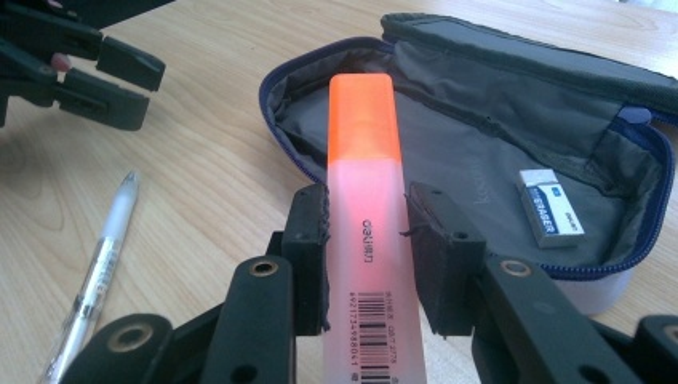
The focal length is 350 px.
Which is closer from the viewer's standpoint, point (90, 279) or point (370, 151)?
point (370, 151)

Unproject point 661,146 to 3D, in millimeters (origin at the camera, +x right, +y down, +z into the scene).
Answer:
(152, -21, 162)

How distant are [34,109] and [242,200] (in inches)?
8.76

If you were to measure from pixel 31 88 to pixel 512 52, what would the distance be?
10.77 inches

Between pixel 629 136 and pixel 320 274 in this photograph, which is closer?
pixel 320 274

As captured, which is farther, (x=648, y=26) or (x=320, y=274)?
(x=648, y=26)

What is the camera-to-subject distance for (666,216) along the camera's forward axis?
0.603 ft

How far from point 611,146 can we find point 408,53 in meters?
0.144

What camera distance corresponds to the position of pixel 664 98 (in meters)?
0.173

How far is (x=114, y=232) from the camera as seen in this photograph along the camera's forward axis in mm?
188

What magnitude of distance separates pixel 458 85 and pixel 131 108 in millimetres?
209

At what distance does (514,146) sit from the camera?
0.701 ft

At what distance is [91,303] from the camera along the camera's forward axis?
0.162 meters

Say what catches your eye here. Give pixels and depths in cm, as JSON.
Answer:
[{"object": "orange highlighter", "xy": [365, 184], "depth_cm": 9.5}, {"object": "white eraser", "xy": [550, 207], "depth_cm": 17.0}]

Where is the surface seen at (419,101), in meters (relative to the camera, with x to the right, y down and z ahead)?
(0.058, -0.064, 0.248)

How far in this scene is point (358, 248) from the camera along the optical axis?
0.087 m

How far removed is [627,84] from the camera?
0.180m

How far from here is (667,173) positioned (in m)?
0.149
